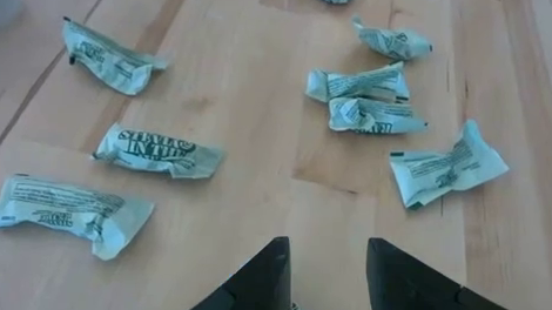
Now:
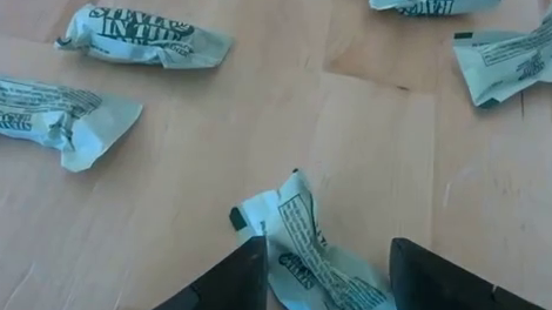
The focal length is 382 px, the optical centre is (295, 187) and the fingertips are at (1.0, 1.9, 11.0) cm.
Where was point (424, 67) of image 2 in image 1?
[369, 175]
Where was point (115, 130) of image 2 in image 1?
[134, 225]
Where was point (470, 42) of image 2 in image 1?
[402, 159]
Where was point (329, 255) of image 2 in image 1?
out of view
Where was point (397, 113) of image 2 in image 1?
[347, 211]
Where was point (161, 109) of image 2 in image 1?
[168, 207]
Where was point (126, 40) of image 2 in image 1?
[145, 157]
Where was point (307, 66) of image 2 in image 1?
[279, 174]
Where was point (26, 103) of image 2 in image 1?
[68, 205]
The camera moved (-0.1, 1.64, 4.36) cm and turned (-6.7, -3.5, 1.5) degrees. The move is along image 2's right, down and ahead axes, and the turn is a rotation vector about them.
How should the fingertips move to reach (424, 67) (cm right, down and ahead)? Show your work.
Match in image 1: (369, 175)
Lens distortion: small
With the camera's turn undone = (369, 175) rotated by (6.7, 3.5, -1.5) degrees = (394, 127)
Shift in y = 127 - 67 = 60 px
Pixels from centre = 127 - 187 = -60 px
Depth = (focal length * move down - pixels from centre * move ahead) / shift = (382 * 1.64 - (-60) * 4.36) / 60 = (626.48 - (-261.6)) / 60 = 888.08 / 60 = 14.8 cm
Right of the camera = (x - centre x) * depth / focal length = (424 - 295) * 14.8 / 382 = 5.0 cm
Down from the camera = (y - centre y) * depth / focal length = (67 - 187) * 14.8 / 382 = -4.6 cm
From the fingertips = (right, down, depth) - fingertips = (5.0, -4.6, 14.8) - (1.0, 1.9, 11.0) = (4.0, -6.5, 3.8) cm
Between the fingers? no
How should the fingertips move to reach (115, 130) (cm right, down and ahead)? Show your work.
Match in image 1: (134, 225)
Lens distortion: small
With the camera's turn undone = (134, 225) rotated by (6.7, 3.5, -1.5) degrees = (162, 184)
Shift in y = 184 - 130 = 54 px
Pixels from centre = 184 - 187 = -3 px
Depth = (focal length * move down - pixels from centre * move ahead) / shift = (382 * 1.64 - (-3) * 4.36) / 54 = (626.48 - (-13.08)) / 54 = 639.56 / 54 = 11.8 cm
Right of the camera = (x - centre x) * depth / focal length = (115 - 295) * 11.8 / 382 = -5.6 cm
Down from the camera = (y - centre y) * depth / focal length = (130 - 187) * 11.8 / 382 = -1.8 cm
From the fingertips = (right, down, depth) - fingertips = (-5.6, -1.8, 11.8) - (1.0, 1.9, 11.0) = (-6.6, -3.7, 0.8) cm
Between the fingers? no
